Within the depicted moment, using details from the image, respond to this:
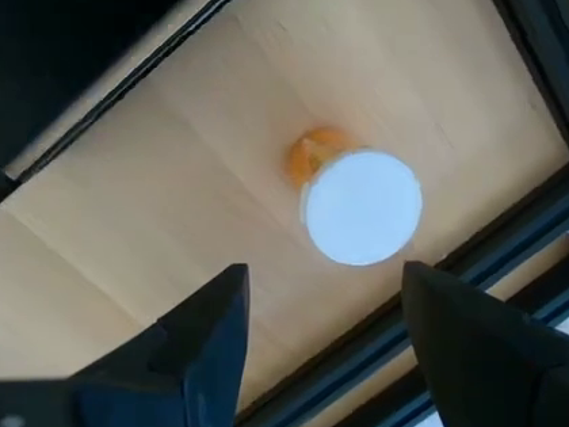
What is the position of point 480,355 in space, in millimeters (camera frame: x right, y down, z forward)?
(33, 24, 74)

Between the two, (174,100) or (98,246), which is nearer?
(174,100)

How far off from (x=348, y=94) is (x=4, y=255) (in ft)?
0.610

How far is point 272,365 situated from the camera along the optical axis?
0.874ft

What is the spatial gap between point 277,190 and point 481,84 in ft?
0.377

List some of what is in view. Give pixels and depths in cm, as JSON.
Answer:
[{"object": "stray orange bottle", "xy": [355, 208], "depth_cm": 15.6}]

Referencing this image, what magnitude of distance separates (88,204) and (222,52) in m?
0.097

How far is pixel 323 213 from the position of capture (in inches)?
6.11

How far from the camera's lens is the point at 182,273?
0.772ft

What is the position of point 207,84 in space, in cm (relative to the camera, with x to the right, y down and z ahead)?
(-3.5, -5.8, 20.1)

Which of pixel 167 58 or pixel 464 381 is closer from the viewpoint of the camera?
pixel 464 381

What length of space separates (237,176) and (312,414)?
14.6 cm

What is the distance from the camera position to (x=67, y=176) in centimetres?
20.8

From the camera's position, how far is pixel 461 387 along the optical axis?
81 millimetres

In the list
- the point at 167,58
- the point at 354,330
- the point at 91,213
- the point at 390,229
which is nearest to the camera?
the point at 390,229

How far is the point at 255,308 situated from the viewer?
250 millimetres

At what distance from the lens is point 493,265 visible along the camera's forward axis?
0.235 metres

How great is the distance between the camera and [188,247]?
0.230m
